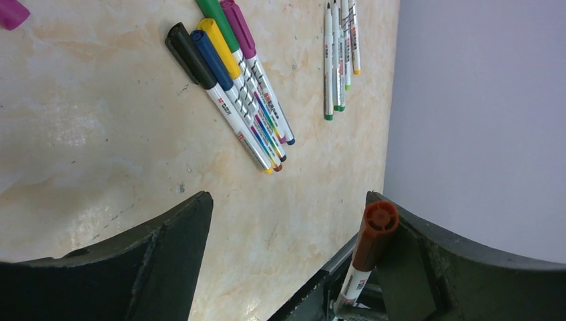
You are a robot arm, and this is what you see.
### quick check: the magenta cap @ 232,13 left or right of the tool tip
left

### How far to the left or right of where the gripper is pointing is the marker @ 179,43? In centimeters, please.
6.3cm left

### Distance of the blue cap @ 201,40 from the gripper fingertips? In centimeters, please.
approximately 11.0cm

### How much more must the gripper move forward for its fingers to be level with the marker @ 179,43? In centimeters, please.
approximately 7.7cm

### Forward gap along the tool axis between gripper tips and the magenta cap @ 232,13? In centimeters, please.
approximately 12.0cm

